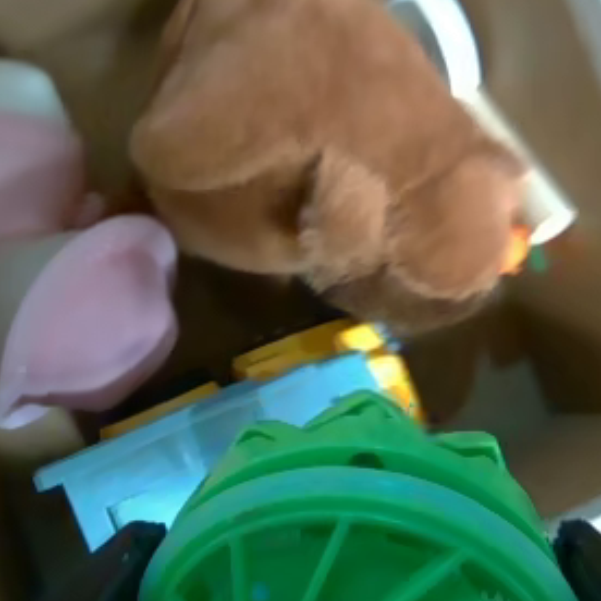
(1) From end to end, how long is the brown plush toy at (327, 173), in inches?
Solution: around 3.8 inches
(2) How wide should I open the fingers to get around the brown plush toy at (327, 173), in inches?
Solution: around 2.7 inches
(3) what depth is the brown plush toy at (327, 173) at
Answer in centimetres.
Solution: around 16.5 centimetres
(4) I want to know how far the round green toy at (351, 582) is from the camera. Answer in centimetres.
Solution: around 7.4 centimetres
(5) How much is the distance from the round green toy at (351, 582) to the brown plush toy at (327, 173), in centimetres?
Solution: around 11.0 centimetres
